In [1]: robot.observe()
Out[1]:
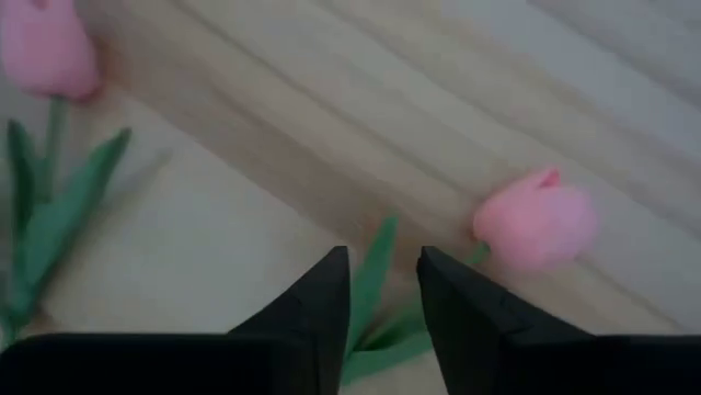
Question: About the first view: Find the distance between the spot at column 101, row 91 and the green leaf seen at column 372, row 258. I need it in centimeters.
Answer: 15.7 centimetres.

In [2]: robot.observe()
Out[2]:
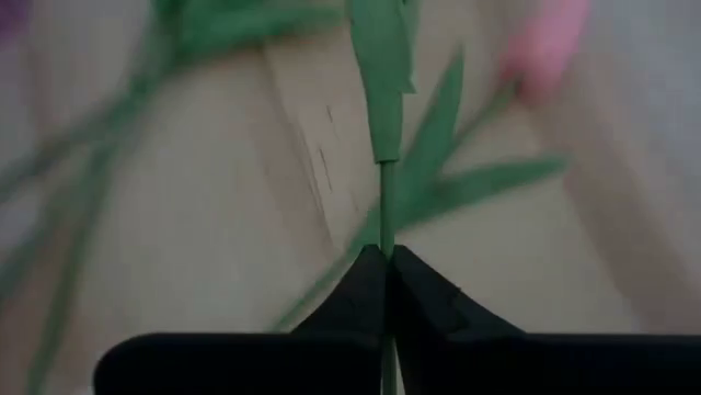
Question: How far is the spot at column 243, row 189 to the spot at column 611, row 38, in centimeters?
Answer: 20.1 centimetres.

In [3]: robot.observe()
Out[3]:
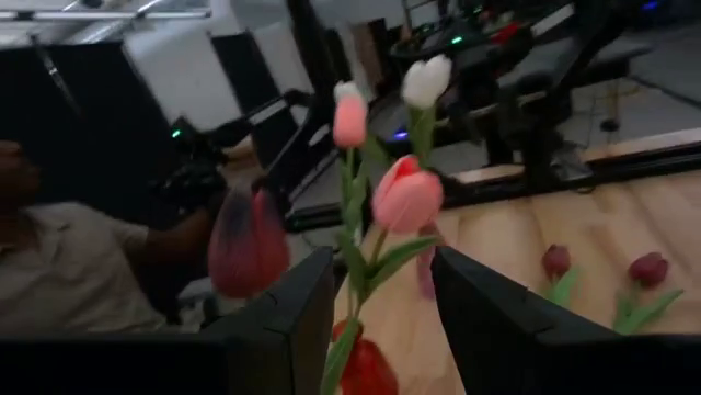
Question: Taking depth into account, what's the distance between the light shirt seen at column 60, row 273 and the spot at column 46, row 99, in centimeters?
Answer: 162.7 centimetres.

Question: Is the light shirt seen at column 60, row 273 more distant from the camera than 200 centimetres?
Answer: No.

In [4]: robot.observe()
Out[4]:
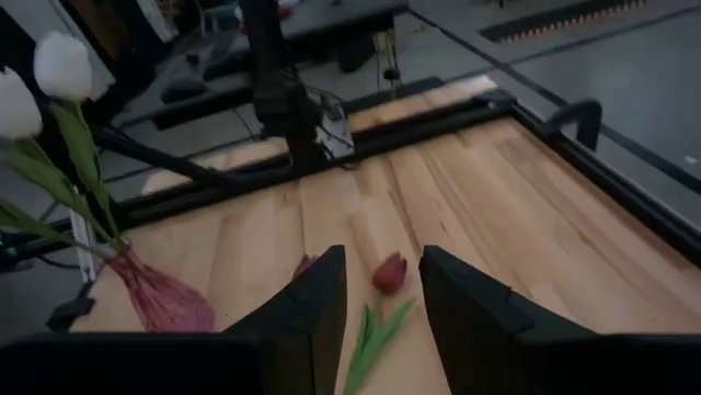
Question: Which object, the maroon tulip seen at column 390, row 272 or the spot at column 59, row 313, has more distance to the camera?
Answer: The spot at column 59, row 313.

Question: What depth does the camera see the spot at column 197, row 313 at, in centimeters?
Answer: 39.9 centimetres.

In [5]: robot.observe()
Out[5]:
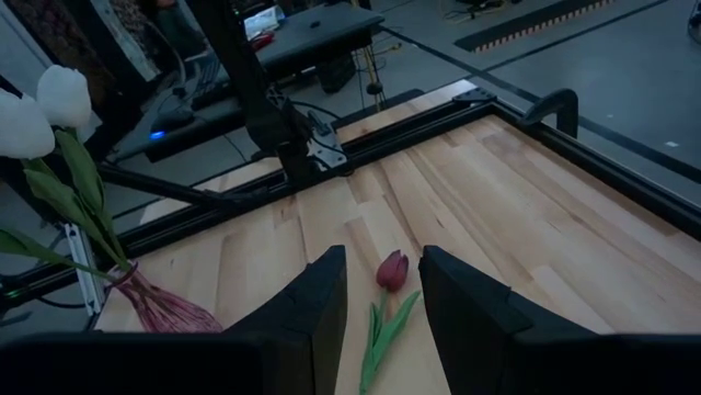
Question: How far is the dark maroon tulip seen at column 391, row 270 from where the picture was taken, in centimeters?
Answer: 39.6 centimetres.

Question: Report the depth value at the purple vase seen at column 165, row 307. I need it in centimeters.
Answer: 37.3 centimetres.

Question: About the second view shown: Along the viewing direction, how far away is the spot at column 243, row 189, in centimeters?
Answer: 17.6 centimetres.

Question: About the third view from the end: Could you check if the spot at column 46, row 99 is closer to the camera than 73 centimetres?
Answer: No.

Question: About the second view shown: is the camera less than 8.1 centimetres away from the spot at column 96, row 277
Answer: No.

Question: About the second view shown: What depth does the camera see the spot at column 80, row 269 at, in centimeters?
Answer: 17.3 centimetres.

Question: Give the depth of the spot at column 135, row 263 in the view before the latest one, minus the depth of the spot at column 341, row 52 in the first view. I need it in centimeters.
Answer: 18.3 centimetres.

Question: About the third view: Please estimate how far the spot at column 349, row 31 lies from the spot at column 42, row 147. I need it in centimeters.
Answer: 407.2 centimetres.

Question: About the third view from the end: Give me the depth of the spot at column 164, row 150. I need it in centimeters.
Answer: 234.0 centimetres.

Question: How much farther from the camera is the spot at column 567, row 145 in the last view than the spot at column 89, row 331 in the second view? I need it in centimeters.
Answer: 32.1 centimetres.

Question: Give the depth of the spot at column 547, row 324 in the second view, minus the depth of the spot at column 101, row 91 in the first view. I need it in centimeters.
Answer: -2.5 centimetres.

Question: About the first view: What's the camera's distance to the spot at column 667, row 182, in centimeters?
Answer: 15.7 centimetres.

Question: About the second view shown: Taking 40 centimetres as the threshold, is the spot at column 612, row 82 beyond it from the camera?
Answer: No.

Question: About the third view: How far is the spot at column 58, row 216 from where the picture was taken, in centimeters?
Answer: 72.7 centimetres.

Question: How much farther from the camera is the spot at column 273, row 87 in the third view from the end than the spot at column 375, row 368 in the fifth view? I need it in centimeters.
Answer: 340.4 centimetres.

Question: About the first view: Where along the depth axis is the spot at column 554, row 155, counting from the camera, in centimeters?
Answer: 16.0 centimetres.

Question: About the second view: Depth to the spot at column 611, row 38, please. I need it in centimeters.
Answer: 18.0 centimetres.

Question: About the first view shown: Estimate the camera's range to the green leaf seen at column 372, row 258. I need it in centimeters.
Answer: 16.0 centimetres.

